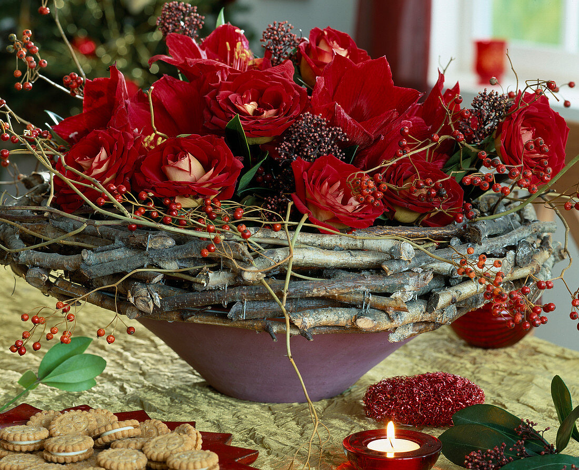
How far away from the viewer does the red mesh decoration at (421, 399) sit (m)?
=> 0.790 meters
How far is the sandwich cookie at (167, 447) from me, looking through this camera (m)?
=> 0.632 meters
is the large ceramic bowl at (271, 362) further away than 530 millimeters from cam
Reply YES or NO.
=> YES
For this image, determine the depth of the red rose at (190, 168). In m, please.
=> 0.699 meters
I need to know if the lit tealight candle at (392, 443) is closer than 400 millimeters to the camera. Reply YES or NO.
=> NO
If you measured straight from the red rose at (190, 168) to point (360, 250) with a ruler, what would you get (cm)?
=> 14.5 centimeters
